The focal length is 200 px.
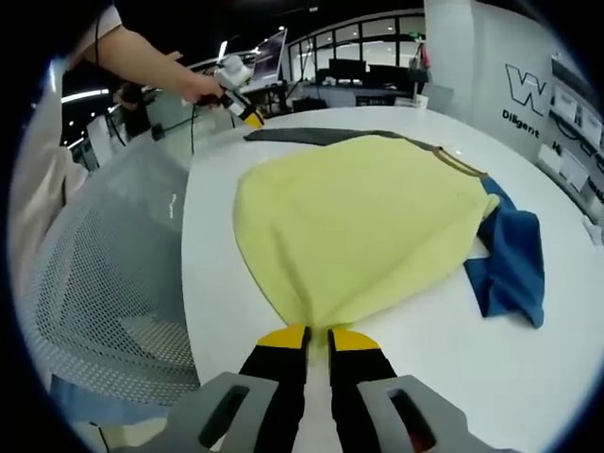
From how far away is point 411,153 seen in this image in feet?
1.036

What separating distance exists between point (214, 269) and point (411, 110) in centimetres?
98.8

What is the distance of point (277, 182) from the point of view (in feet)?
0.803

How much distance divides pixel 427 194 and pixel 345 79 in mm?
2887

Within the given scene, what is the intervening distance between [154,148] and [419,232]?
46.6 cm

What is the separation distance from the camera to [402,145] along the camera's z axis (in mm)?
330

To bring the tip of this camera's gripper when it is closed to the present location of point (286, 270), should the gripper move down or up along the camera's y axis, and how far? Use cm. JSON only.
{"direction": "up", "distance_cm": 2.7}

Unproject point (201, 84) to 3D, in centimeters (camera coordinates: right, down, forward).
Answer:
(-24.7, -33.6, 29.4)

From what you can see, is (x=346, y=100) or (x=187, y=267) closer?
(x=187, y=267)

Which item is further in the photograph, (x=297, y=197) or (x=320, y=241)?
(x=297, y=197)

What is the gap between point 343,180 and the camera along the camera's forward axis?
24.9cm

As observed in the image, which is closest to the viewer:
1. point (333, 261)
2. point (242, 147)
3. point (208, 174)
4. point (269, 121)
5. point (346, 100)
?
point (333, 261)

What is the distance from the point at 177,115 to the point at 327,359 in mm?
6950

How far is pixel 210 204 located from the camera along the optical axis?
0.253 meters

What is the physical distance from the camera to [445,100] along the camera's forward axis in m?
1.469

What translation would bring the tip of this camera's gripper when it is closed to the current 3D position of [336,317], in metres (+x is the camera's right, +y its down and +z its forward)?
(0.005, 0.000, 0.002)

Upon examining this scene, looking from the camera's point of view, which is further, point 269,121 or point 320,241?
point 269,121

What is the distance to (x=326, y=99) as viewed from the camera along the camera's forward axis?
2.181 m

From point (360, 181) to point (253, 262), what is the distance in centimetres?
16.7

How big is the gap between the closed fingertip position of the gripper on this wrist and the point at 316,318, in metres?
0.010

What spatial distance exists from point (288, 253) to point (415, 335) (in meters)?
0.127

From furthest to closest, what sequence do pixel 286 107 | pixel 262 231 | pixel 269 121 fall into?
pixel 286 107
pixel 269 121
pixel 262 231

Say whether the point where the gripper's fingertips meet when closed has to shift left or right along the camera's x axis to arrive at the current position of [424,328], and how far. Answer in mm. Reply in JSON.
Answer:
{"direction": "right", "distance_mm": 72}

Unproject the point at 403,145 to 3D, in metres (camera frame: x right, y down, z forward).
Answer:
(0.174, -0.175, 0.331)

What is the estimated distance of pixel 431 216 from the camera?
0.200 m

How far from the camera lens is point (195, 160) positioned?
15.59 inches

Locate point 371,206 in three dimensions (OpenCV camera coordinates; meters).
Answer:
(0.065, -0.033, 0.215)
